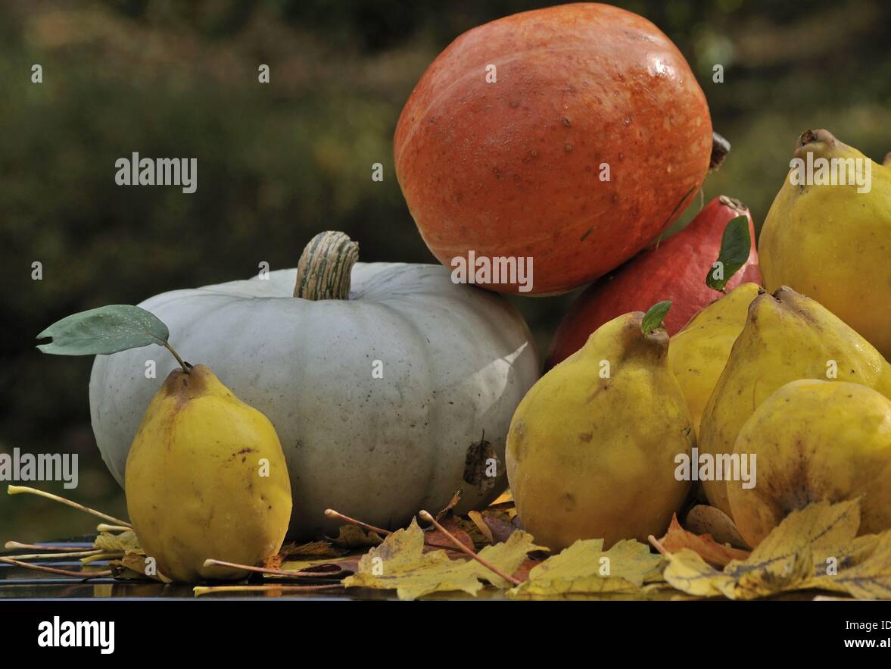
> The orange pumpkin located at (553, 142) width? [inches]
The breadth of the orange pumpkin located at (553, 142) is about 6.2 inches.
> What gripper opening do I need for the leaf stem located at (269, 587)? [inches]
The estimated width of the leaf stem located at (269, 587) is 0.1 inches.
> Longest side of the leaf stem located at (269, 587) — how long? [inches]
End to end, the leaf stem located at (269, 587) spans about 2.6 inches.
